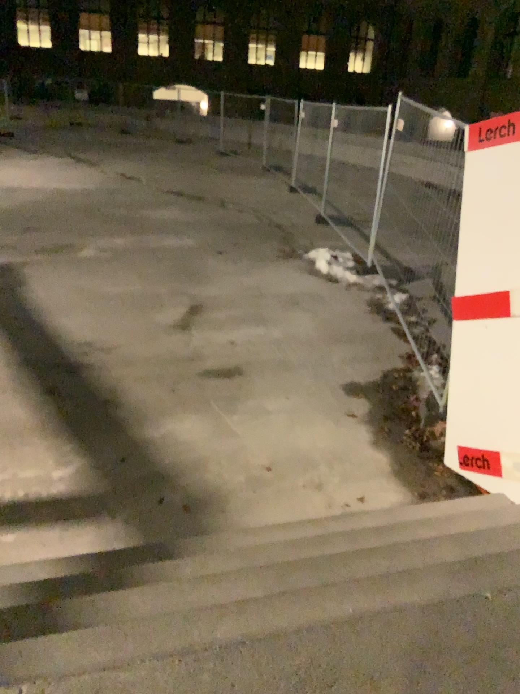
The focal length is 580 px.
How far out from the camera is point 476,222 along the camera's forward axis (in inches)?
134

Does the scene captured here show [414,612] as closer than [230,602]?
Yes

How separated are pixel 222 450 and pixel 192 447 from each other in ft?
0.65

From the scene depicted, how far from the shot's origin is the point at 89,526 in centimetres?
309

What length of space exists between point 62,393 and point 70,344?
822mm

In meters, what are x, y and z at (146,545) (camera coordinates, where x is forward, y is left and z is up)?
(2.80, 0.54, -0.99)

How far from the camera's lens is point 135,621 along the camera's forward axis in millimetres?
1877

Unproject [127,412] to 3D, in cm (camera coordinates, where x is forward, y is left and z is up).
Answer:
(414, 94, -52)

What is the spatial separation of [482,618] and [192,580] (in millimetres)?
1085

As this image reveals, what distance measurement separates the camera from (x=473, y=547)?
95.5 inches

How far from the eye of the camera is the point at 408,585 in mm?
1990

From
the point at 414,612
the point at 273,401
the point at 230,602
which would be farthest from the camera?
the point at 273,401

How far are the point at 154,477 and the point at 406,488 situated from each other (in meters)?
1.53

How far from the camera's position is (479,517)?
288cm

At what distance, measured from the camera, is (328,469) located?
12.2 ft

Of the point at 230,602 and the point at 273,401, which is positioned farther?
the point at 273,401

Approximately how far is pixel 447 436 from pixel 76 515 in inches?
90.0

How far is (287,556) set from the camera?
2.47 meters

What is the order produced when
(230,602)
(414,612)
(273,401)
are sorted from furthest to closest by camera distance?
(273,401) → (230,602) → (414,612)

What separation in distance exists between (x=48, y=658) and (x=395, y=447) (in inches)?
111

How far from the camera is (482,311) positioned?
345 cm

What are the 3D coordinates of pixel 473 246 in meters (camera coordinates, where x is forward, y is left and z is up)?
(3.44, -1.27, 0.55)
